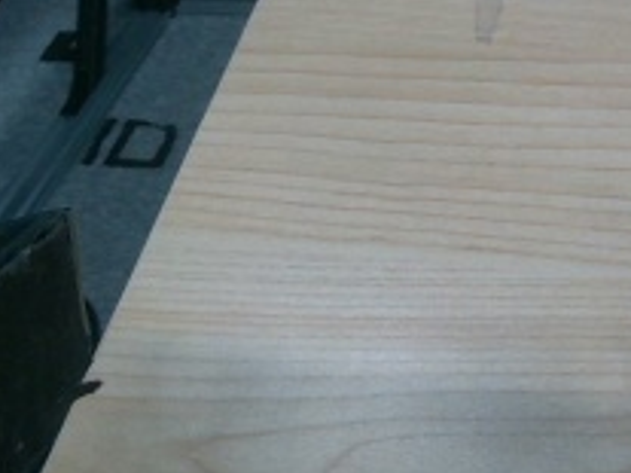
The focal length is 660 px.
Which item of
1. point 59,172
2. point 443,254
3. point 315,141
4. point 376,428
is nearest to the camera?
point 376,428

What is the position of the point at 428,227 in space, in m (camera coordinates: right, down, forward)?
(0.028, -0.002, 0.166)

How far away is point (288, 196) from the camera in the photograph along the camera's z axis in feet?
0.580

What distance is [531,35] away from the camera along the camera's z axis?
0.703 ft

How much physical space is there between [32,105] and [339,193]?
1.213m

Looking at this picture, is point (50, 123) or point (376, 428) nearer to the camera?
point (376, 428)

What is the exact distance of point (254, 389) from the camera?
0.142 m

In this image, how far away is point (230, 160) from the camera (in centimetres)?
18.8

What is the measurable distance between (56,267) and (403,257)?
9.4cm

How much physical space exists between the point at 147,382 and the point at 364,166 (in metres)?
0.080

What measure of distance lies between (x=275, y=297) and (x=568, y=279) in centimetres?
6.8

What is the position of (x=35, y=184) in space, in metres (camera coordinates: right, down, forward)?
(-0.459, -0.086, 1.098)

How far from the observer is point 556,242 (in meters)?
0.159

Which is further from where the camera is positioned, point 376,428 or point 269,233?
point 269,233

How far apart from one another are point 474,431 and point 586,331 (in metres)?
0.035

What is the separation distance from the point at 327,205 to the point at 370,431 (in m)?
0.062

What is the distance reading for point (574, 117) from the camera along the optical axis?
0.187m

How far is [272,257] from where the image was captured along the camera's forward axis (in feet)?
0.538

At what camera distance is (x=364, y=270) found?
0.522 feet

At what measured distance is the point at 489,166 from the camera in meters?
0.177

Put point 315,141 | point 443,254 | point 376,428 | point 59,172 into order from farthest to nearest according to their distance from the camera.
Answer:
point 59,172
point 315,141
point 443,254
point 376,428

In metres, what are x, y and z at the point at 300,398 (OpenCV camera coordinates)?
(-0.003, 0.034, 0.139)

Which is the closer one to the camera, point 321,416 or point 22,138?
point 321,416
